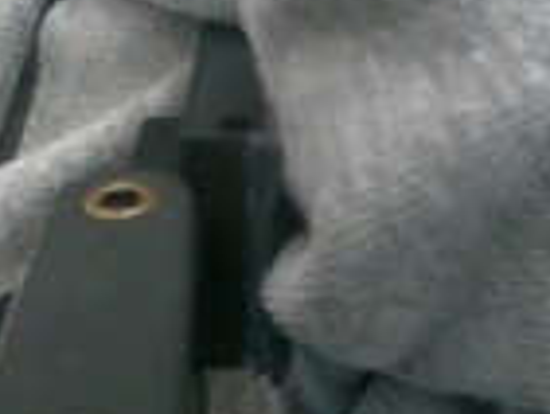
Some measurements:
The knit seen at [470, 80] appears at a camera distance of 6.9 centimeters.
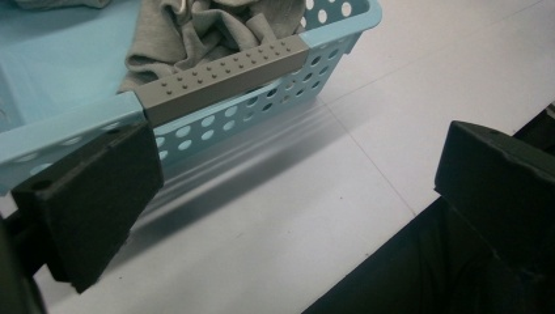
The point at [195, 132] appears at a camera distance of 16.2 centimeters.
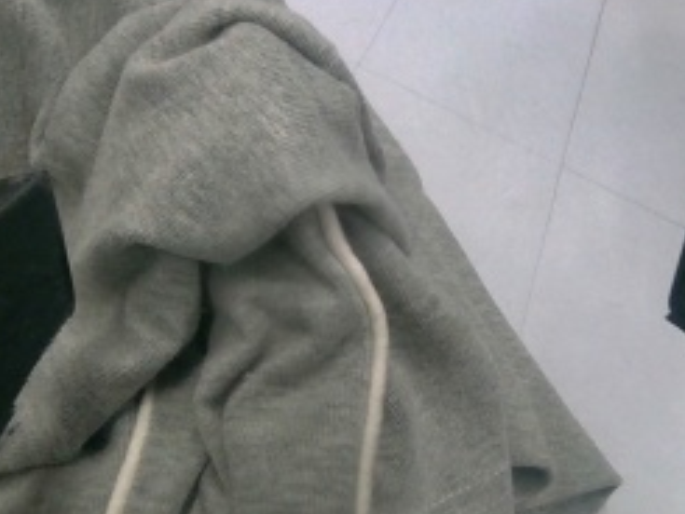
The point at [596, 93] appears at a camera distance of 27.3 centimeters.
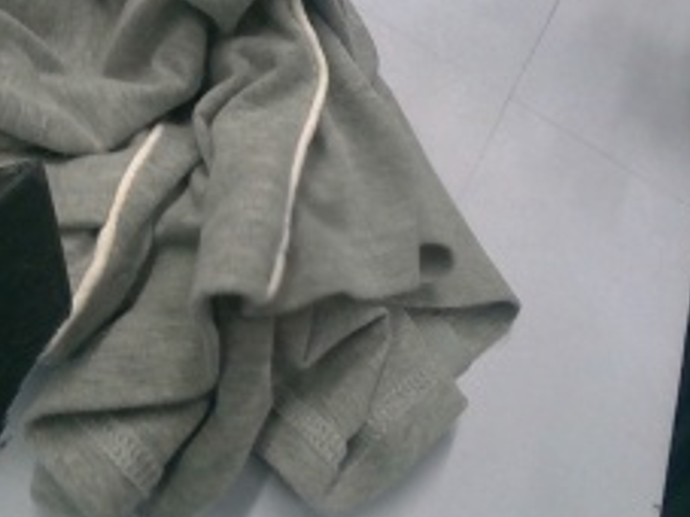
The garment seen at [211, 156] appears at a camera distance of 16.7 centimeters.
